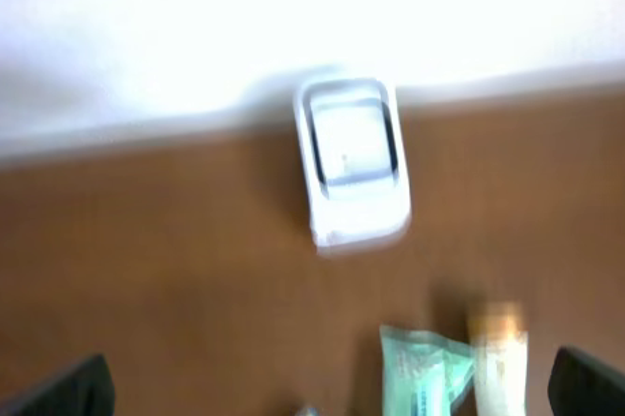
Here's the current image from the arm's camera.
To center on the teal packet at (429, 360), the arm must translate right.
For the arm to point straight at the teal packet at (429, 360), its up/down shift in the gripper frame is 0.183 metres down.
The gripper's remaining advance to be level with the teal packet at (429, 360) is 0.194 metres.
